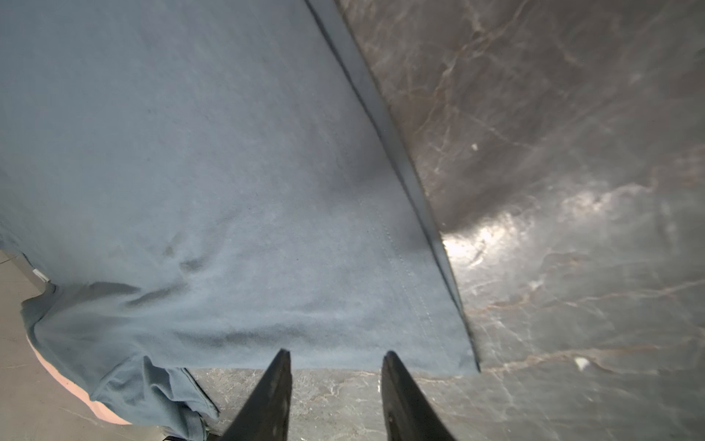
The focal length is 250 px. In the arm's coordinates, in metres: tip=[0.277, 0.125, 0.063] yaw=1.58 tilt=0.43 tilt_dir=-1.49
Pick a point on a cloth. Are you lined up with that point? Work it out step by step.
Cloth: at (191, 172)
Spot straight below the gripper: (374, 273)
Error right in the image ≈ -0.120 m
Error up in the image ≈ 0.041 m
Image right, in the arm's axes = (cos(yaw), sin(yaw)) = (cos(1.58), sin(1.58)) = (-0.009, 1.000)
Image up, in the arm's axes = (-sin(yaw), cos(yaw)) = (-1.000, -0.009)
Move = error right × image right + error up × image up = -0.120 × (-0.009, 1.000) + 0.041 × (-1.000, -0.009) = (-0.040, -0.120) m
Target = tip + move = (0.277, 0.125) + (-0.040, -0.120) = (0.237, 0.005) m
Length of the move = √((-0.040)² + (-0.120)²) = 0.126 m
Lined up (within 0.02 m)? 0.126 ≥ 0.02, so no
